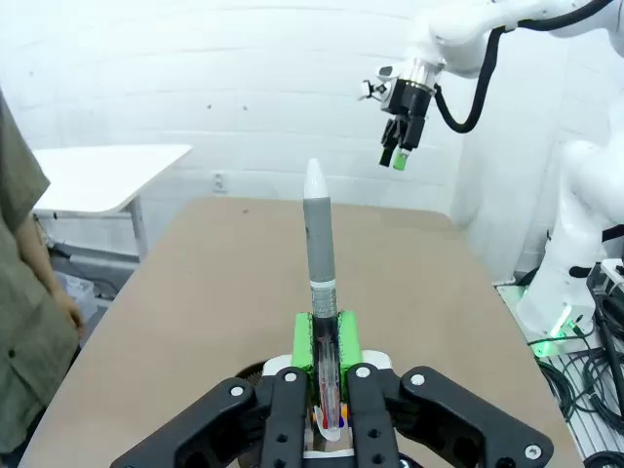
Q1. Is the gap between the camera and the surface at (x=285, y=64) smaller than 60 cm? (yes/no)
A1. No

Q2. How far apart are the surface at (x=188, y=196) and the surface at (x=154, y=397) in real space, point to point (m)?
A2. Roughly 1.607 m.

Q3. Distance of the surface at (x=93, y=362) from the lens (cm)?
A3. Its depth is about 35.0 cm.

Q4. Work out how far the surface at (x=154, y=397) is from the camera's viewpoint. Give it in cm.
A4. The depth is 32.5 cm.

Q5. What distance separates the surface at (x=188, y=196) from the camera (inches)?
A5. The surface at (x=188, y=196) sits about 71.0 in away.

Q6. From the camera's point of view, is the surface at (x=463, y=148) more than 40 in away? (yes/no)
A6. Yes

